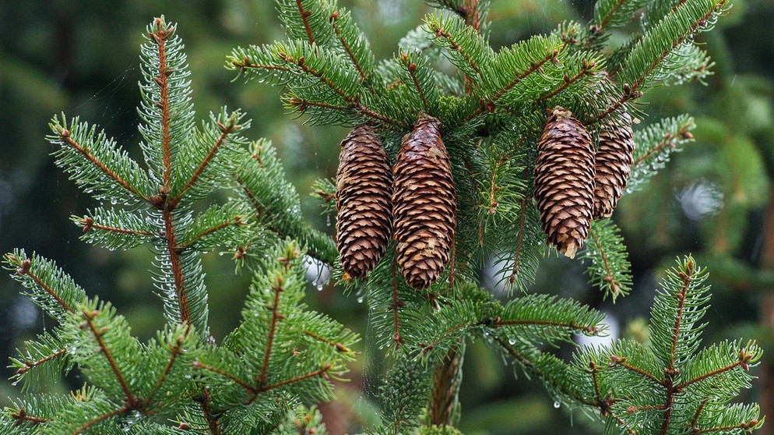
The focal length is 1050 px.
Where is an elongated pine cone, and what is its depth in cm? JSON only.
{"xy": [423, 203], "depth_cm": 75.9}
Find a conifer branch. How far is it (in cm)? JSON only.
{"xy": [164, 100], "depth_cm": 76.1}
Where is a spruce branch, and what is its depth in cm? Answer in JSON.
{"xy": [96, 160], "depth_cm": 74.6}
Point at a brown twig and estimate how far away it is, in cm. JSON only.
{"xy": [271, 331], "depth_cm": 65.8}
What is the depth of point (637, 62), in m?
0.788
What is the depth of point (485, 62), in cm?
78.4
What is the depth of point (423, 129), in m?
0.791
